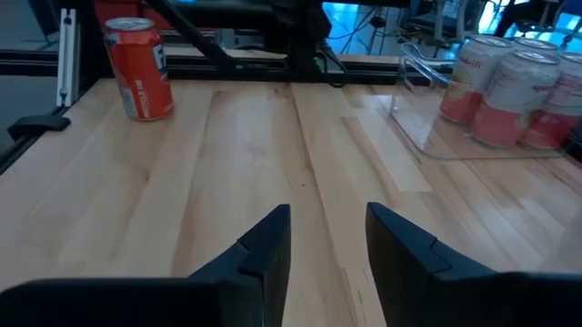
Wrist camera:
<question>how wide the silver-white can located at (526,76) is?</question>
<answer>I'd say 0.068 meters.</answer>
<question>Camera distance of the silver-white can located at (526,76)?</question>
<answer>Its depth is about 0.361 meters.</answer>
